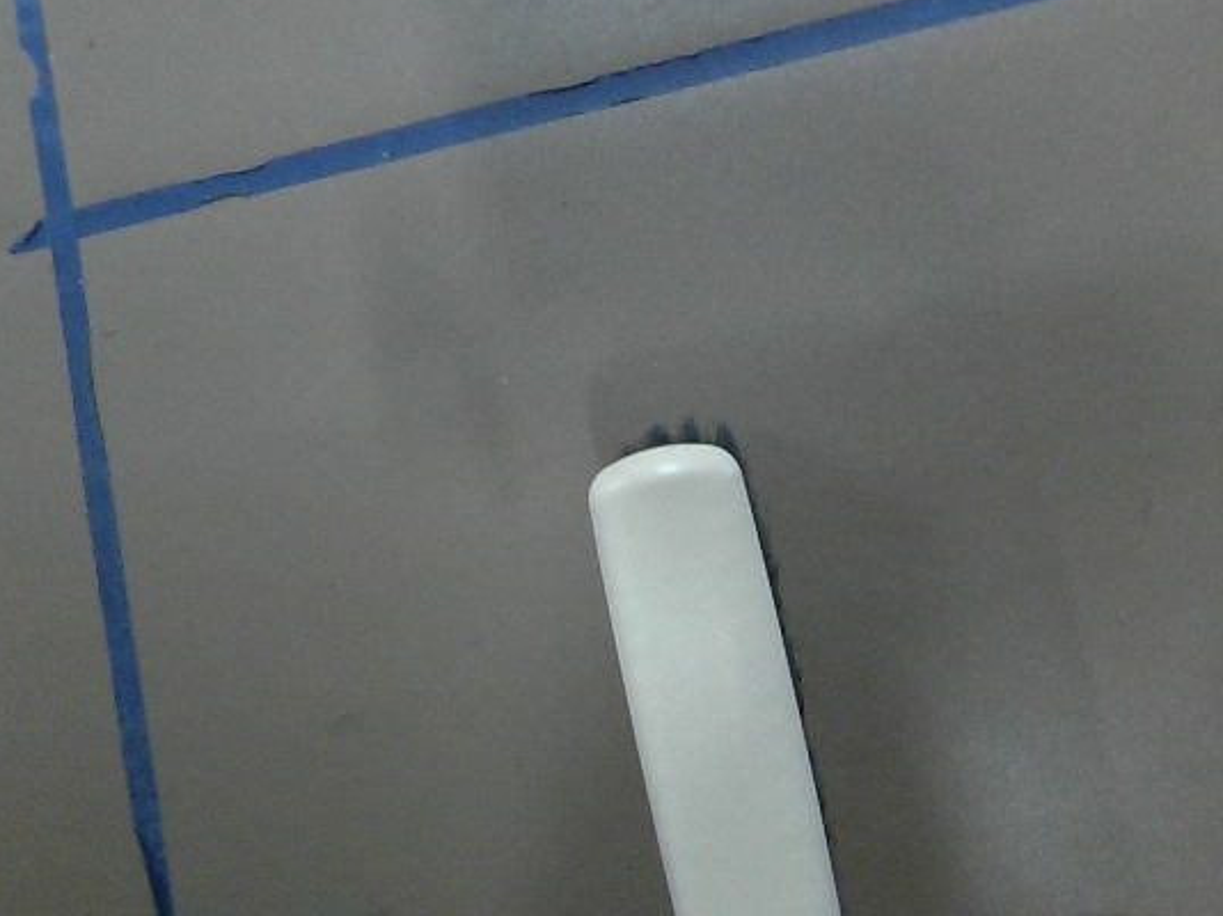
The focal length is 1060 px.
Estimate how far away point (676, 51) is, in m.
0.319
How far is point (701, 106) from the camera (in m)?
0.317
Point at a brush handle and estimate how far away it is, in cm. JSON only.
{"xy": [701, 658], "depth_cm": 25.5}
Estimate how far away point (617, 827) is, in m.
0.311
